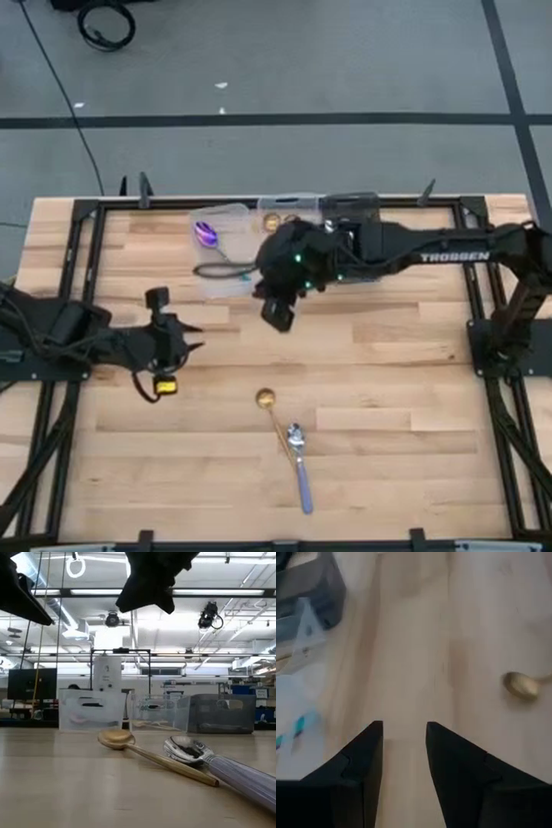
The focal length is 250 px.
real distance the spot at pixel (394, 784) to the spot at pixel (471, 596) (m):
0.286
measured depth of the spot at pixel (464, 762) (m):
0.071
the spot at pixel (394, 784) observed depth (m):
0.260
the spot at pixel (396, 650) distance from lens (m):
0.357
